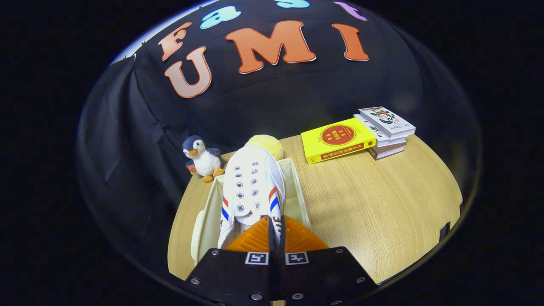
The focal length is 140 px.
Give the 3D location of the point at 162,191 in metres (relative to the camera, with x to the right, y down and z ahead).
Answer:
(-0.826, 0.272, 0.740)

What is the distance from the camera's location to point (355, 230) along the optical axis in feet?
0.81

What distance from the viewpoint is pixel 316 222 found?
0.30 metres

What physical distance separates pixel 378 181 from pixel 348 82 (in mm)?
539

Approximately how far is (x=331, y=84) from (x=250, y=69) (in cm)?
38.5

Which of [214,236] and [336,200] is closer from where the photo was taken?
[214,236]

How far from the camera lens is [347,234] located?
0.24 metres

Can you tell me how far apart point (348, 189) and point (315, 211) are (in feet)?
0.39

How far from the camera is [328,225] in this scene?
11.17 inches

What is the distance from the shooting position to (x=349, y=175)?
0.39 meters

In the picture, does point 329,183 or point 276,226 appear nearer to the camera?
point 276,226

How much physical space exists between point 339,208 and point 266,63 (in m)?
0.68

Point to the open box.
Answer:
[297,191]

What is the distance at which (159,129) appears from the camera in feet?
2.22

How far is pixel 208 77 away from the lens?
516mm

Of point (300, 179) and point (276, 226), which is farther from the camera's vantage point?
point (300, 179)

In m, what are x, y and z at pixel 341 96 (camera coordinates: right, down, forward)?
(0.325, -0.351, 0.572)

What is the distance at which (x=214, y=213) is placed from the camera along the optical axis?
255mm
